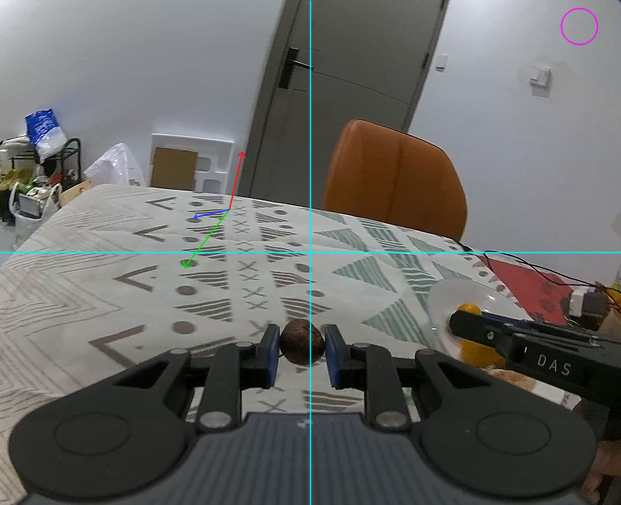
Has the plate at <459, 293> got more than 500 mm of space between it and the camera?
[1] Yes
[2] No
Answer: [2]
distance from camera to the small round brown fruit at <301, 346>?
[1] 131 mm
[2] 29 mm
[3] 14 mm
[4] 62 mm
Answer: [1]
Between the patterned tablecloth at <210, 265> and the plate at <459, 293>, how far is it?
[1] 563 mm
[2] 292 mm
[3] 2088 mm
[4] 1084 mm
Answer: [2]
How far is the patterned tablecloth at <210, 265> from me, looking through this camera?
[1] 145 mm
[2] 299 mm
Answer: [2]
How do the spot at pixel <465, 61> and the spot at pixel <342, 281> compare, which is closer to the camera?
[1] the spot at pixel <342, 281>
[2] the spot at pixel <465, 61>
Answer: [1]
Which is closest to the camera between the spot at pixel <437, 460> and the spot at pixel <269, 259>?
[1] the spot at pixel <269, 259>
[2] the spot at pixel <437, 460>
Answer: [2]
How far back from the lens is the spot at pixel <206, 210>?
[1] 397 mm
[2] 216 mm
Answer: [1]
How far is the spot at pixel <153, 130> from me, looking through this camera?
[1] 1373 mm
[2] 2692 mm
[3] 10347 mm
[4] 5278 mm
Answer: [1]
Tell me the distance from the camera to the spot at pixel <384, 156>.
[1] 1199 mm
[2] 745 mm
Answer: [2]
